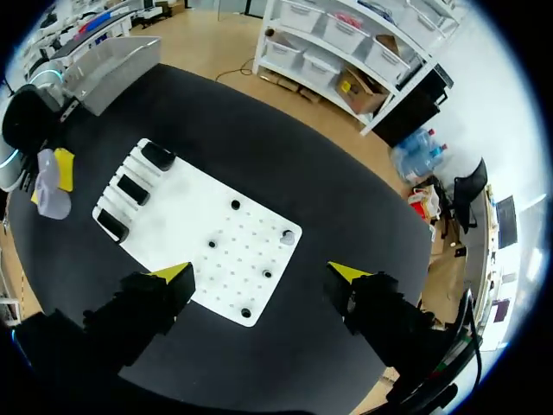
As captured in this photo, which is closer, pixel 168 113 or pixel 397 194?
pixel 168 113

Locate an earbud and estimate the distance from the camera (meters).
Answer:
(287,236), 0.214 meters

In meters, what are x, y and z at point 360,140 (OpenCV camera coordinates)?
(0.829, -0.537, 1.386)

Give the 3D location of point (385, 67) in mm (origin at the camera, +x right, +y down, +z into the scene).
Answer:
(798, -898, 763)

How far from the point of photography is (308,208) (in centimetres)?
27.0

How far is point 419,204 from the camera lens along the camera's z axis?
113.5cm

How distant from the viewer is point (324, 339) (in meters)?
0.215

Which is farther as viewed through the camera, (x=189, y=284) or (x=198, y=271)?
(x=198, y=271)

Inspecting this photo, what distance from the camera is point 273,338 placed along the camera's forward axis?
20.5 centimetres

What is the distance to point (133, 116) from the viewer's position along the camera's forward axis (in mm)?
257

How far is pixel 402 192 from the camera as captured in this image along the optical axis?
4.397 feet

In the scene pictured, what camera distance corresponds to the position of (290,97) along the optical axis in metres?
1.367

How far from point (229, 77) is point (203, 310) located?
1683 millimetres

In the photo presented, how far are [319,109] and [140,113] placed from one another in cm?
146.8

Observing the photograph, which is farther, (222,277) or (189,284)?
(222,277)

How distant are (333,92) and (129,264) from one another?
5.431ft

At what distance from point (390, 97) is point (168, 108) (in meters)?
1.576

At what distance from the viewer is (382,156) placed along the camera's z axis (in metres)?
1.396
